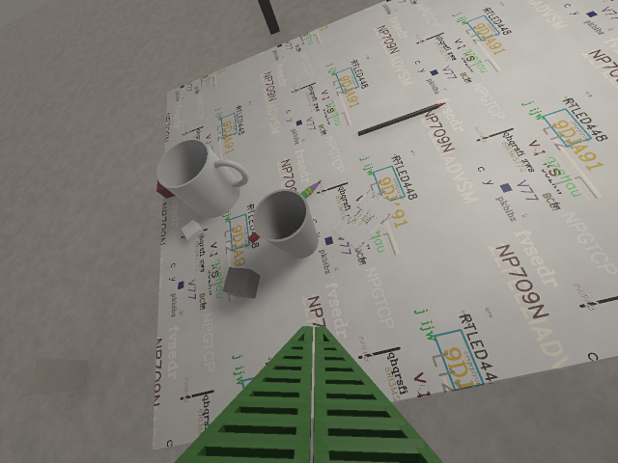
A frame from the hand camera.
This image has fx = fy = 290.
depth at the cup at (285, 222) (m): 0.422
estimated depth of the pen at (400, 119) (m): 0.472
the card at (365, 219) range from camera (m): 0.423
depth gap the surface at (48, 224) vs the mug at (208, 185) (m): 1.426
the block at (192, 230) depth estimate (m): 0.485
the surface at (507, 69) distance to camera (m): 0.462
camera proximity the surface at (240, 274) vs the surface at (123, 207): surface at (240, 274)
